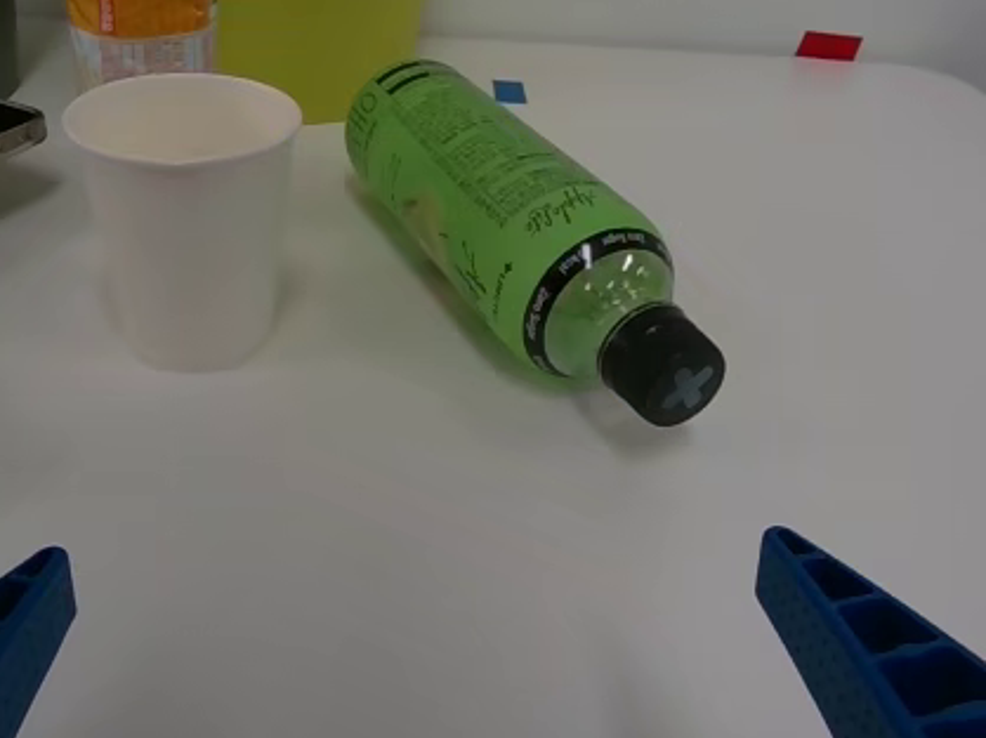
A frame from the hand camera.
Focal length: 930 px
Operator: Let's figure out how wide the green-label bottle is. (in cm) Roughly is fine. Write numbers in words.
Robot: six centimetres
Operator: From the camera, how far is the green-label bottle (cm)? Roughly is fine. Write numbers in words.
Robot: thirty centimetres
